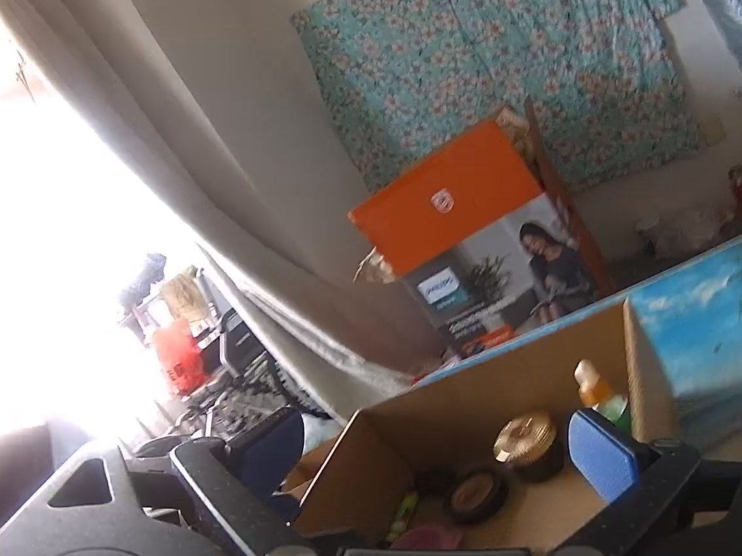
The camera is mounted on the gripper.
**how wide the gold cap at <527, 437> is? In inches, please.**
About 2.4 inches, judging by the image.

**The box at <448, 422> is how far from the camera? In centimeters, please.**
49.7 centimeters or so.

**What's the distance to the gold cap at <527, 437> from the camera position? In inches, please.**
The gold cap at <527, 437> sits about 16.9 inches away.

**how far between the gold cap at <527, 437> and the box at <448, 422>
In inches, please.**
My estimate is 3.9 inches.

